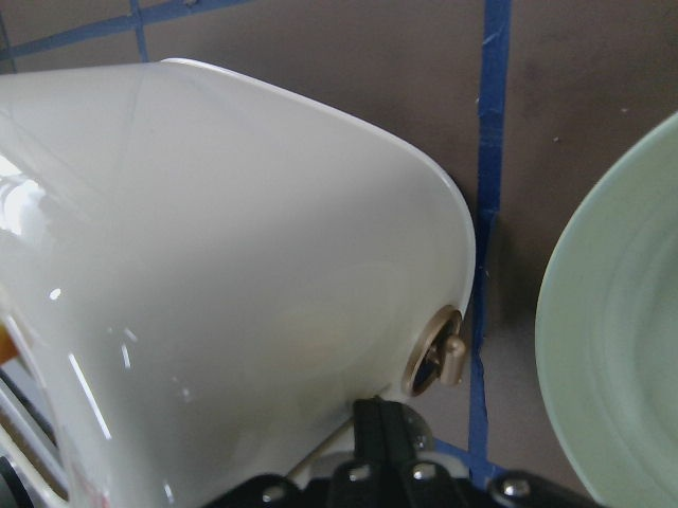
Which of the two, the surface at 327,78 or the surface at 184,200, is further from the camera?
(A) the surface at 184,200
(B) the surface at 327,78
B
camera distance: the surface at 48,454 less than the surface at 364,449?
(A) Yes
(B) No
B
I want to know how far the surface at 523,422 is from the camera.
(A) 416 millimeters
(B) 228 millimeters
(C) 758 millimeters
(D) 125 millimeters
B
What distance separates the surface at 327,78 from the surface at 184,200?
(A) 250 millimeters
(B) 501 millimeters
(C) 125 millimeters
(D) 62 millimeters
C
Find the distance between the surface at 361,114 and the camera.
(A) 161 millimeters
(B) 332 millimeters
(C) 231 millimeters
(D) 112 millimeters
C
